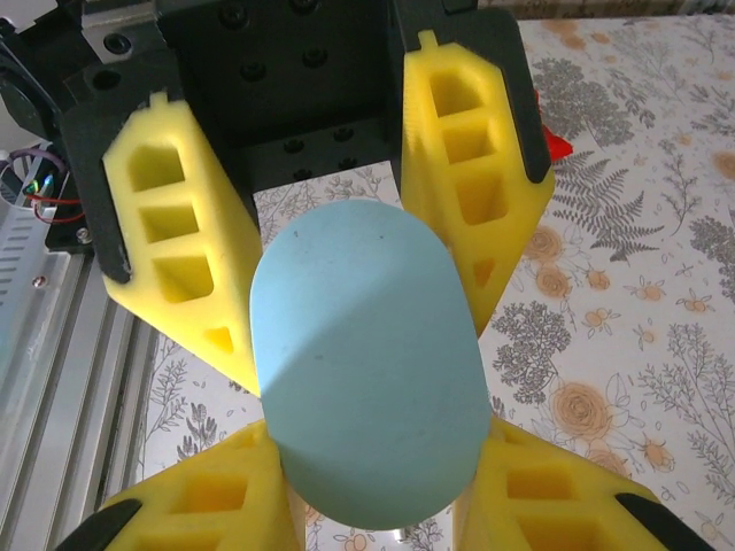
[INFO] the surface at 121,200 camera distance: 8.9 centimetres.
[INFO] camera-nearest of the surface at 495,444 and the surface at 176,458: The surface at 495,444.
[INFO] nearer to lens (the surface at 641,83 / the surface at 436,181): The surface at 436,181.
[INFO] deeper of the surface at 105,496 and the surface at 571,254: The surface at 571,254.
